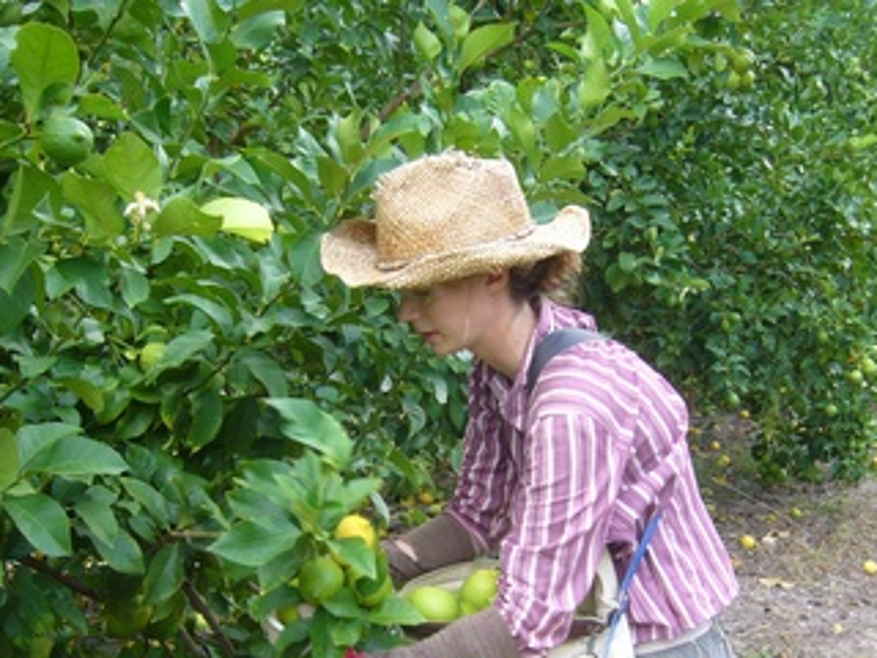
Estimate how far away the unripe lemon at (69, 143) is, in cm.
145.0
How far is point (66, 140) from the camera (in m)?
1.420
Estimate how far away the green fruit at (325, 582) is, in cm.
165.0
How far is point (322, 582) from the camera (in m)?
1.621
